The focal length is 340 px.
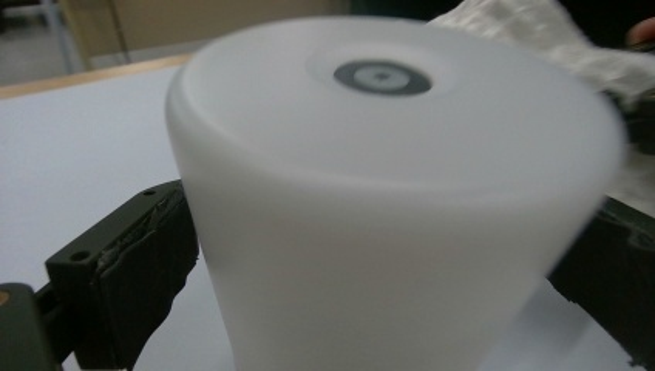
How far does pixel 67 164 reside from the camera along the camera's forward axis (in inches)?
9.24

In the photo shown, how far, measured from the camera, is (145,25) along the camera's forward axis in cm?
135.1

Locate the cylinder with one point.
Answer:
(386, 192)

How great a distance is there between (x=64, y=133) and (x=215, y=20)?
143.5 centimetres

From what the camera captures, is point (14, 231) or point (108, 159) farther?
point (108, 159)

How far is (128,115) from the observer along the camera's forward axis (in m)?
0.29

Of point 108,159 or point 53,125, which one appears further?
point 53,125

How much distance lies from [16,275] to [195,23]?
1.54m

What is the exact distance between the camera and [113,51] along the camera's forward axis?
1346 millimetres

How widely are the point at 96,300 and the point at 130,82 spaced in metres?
0.35

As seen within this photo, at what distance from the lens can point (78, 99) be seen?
1.014 ft

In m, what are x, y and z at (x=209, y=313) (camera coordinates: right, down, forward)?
(-0.055, 0.059, 0.155)

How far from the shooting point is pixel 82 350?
0.205ft

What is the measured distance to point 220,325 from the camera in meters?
0.15

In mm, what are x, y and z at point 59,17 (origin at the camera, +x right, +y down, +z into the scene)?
(-1021, -640, 1269)

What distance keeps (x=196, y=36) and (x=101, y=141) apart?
56.49 inches

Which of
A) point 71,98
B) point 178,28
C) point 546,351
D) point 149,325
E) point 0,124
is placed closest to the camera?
point 149,325

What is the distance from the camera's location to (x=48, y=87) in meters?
0.35
